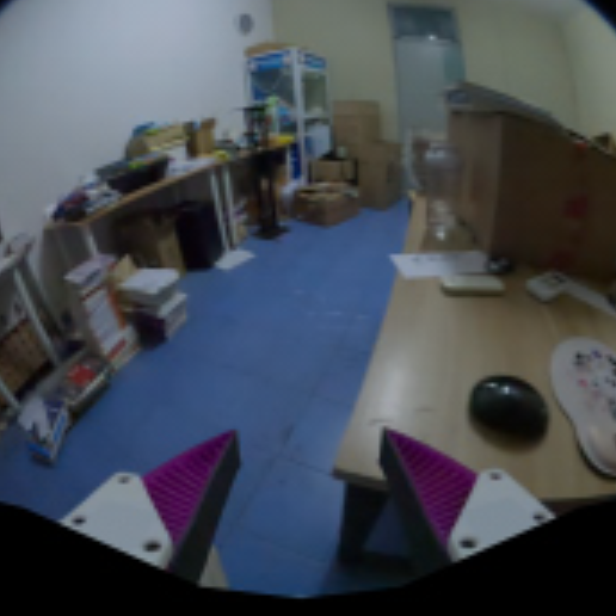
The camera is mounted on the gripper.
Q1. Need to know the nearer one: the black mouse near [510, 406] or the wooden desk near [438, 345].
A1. The black mouse is nearer.

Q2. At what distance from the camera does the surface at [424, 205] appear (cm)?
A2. It's about 89.0 centimetres away.

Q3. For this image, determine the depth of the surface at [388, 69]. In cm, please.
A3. Looks like 298.4 centimetres.

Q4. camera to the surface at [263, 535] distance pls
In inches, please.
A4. That's 29.3 inches.

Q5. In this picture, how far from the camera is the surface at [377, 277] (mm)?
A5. Looks like 2001 millimetres.

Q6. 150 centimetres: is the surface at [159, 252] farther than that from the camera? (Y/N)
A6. Y.

